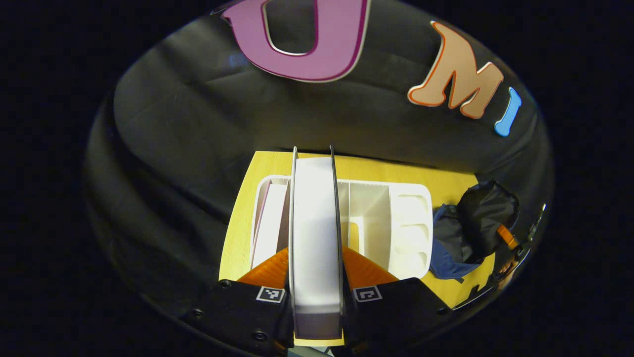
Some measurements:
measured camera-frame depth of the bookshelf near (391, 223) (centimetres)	25.0
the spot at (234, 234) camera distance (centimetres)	37.7
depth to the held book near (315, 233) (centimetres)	11.3
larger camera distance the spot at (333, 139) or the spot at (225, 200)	spot at (225, 200)
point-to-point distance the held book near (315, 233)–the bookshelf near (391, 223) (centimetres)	19.5
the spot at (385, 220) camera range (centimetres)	27.8
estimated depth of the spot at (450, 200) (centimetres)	47.6
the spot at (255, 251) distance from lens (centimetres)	17.0
